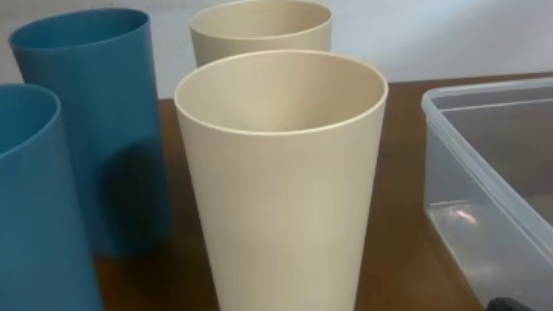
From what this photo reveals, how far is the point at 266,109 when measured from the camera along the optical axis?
0.259m

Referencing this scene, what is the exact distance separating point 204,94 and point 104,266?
196mm

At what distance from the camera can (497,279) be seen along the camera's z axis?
0.296 meters

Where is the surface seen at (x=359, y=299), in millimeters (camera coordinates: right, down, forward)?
(54, 95, 327)

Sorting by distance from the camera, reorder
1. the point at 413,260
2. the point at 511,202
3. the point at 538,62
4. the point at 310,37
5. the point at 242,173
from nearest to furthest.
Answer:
the point at 242,173 < the point at 511,202 < the point at 310,37 < the point at 413,260 < the point at 538,62

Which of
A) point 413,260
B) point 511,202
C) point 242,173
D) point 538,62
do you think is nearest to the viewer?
point 242,173

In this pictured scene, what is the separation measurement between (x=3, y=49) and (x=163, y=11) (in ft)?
0.660

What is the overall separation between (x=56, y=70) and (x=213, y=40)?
93 mm

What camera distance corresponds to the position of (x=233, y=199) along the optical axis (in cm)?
19.6

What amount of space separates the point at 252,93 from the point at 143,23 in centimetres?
11.9

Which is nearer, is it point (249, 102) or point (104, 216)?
point (249, 102)

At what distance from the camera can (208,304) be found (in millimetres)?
327

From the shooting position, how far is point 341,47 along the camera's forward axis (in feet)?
2.005

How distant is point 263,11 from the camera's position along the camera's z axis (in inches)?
13.25

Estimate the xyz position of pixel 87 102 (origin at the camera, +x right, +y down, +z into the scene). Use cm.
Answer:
(-11.5, -3.2, 29.2)

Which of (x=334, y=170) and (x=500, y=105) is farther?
(x=500, y=105)

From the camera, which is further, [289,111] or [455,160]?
[455,160]

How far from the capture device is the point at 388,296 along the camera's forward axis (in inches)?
12.98

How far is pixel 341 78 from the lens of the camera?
23.9cm

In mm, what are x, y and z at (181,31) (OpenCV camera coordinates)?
(-114, -149, 584)

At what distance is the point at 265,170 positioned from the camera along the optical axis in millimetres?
183

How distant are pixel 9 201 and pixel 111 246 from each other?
0.198 metres

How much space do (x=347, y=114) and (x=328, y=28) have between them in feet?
0.251
